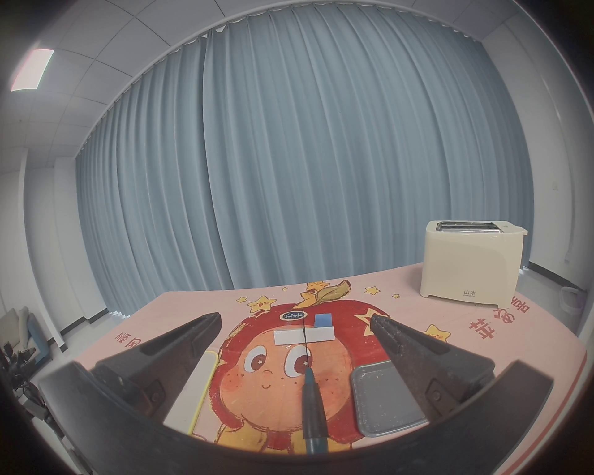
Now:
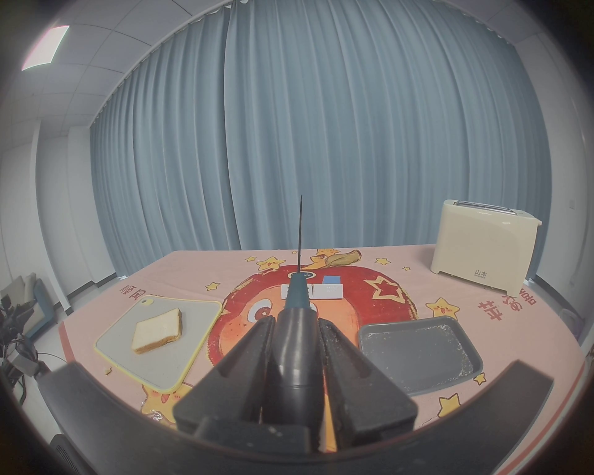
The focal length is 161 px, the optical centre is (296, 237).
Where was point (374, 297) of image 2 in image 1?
[366, 333]
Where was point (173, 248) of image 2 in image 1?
[163, 284]
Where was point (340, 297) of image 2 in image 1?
[332, 337]
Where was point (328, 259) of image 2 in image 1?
[318, 294]
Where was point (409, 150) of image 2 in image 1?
[388, 167]
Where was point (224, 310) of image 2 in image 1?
[220, 360]
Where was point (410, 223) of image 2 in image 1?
[396, 238]
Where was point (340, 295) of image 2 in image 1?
[333, 335]
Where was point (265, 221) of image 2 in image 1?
[253, 252]
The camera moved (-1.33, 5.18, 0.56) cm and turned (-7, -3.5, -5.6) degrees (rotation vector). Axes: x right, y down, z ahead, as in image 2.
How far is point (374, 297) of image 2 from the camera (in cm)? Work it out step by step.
In image 1: (366, 333)
Lens distortion: too large to triangulate
Depth by eye ≈ 27.1 cm
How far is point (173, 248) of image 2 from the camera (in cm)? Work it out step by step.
In image 1: (163, 284)
Lens distortion: too large to triangulate
Depth by eye ≈ 132.3 cm
